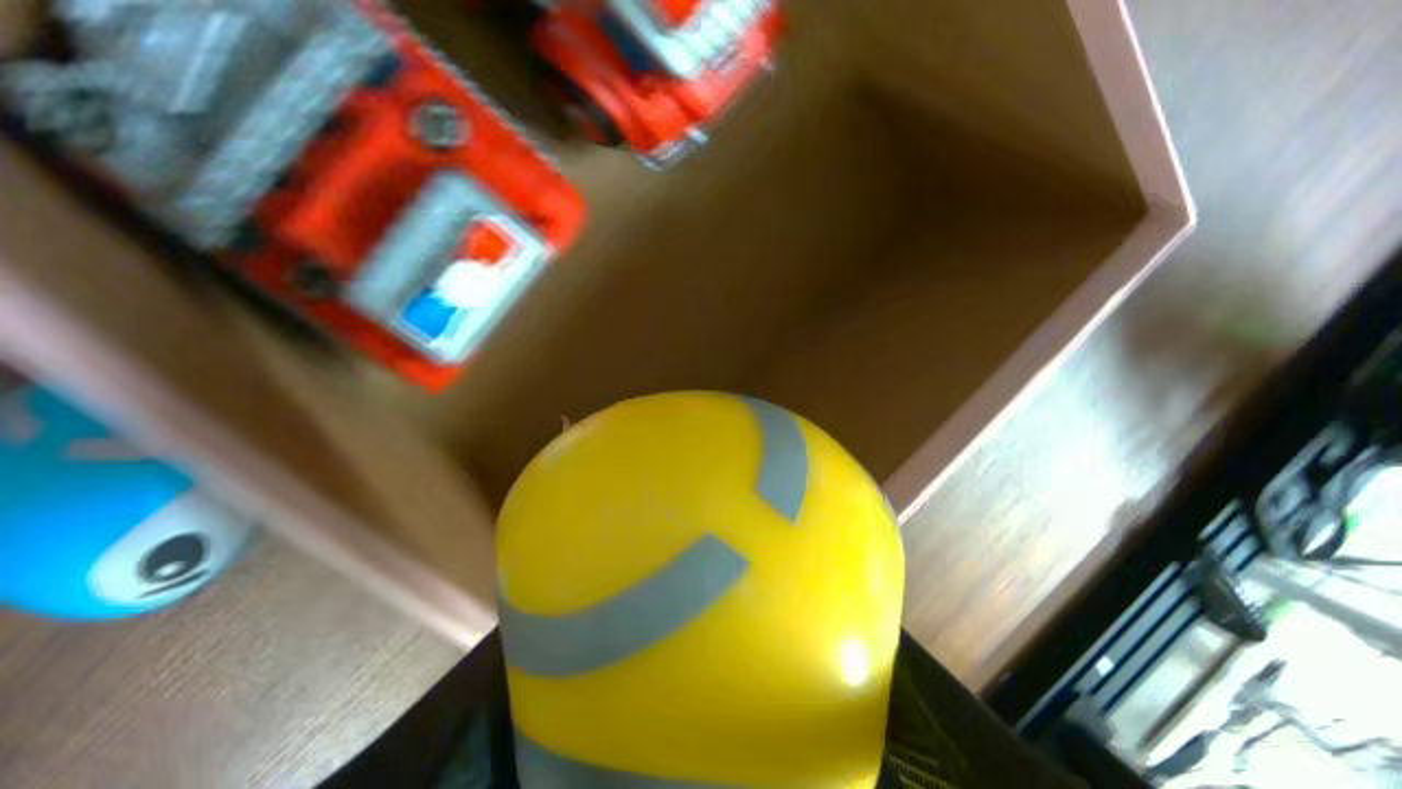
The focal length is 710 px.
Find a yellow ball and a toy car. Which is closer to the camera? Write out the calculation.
Yellow ball: pixel (704, 562), depth ≈ 7.1 cm
Toy car: pixel (270, 117), depth ≈ 13.2 cm
Depths: 7.1 < 13.2
Answer: yellow ball
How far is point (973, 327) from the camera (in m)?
0.195
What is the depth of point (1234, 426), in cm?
37.6
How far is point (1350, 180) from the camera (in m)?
0.350
